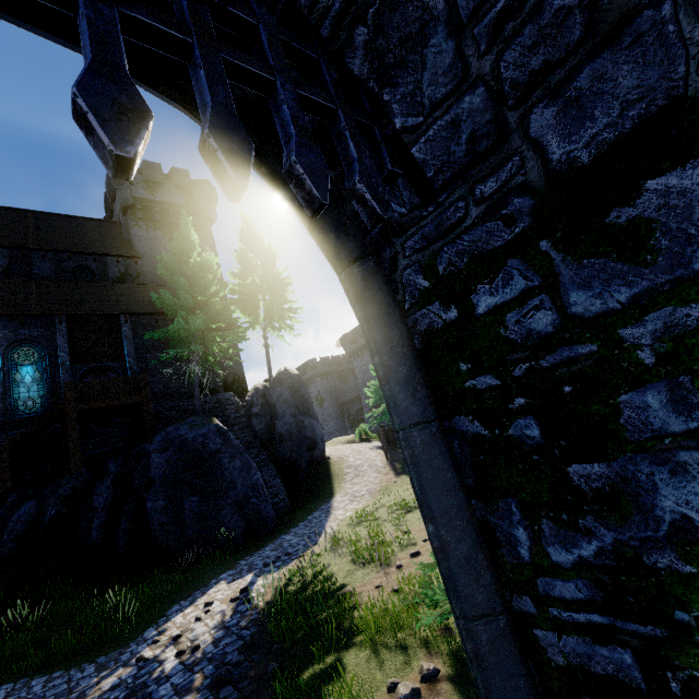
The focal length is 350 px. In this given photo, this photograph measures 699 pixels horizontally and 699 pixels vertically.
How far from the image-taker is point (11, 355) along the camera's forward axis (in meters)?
17.6

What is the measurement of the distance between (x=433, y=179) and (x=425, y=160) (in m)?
0.14

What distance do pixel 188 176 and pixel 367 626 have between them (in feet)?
112

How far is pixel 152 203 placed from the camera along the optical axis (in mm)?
27891

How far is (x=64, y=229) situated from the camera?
2522 cm

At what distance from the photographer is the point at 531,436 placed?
223 centimetres

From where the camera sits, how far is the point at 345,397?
59.0m

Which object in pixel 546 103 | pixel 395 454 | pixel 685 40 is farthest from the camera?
pixel 395 454

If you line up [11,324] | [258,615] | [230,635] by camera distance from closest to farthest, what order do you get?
[230,635] → [258,615] → [11,324]

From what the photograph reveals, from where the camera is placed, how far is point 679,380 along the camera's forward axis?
1674mm

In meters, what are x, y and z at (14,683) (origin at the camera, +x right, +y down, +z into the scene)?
(-7.47, 7.44, 7.80)

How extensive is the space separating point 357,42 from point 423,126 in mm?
676

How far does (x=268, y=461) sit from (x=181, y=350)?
8.46 meters

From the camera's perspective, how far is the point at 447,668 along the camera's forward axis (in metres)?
4.59

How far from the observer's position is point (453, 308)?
2588 millimetres

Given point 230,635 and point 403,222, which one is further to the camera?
point 230,635

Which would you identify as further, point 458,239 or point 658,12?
point 458,239

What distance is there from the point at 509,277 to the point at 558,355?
1.87ft

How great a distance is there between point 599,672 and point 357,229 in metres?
3.35

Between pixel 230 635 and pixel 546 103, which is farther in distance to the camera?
pixel 230 635

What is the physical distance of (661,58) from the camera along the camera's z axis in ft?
5.24

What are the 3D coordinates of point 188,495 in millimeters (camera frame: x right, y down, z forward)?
(-7418, 6714, 16094)

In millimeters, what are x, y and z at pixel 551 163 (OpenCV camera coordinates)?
(1145, -1058, 1985)
